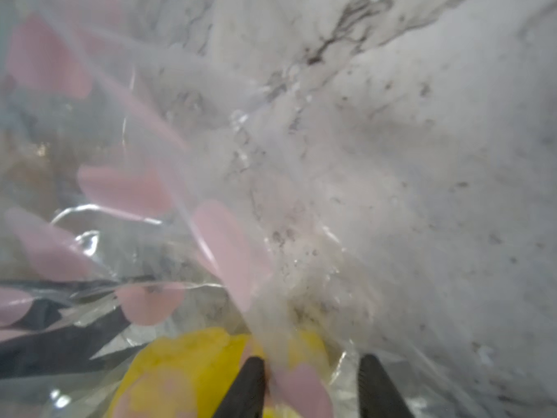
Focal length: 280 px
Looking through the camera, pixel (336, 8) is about 8.6 cm away.
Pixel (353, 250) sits 9.4 cm from the camera.
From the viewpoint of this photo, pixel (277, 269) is 11.7 cm away.
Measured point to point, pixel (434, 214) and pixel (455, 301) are 2.5 cm apart.
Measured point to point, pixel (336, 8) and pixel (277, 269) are 9.0 cm apart.
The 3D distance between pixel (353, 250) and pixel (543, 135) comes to 5.8 cm.
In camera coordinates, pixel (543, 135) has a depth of 5.9 cm.
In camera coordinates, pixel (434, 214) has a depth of 7.6 cm.
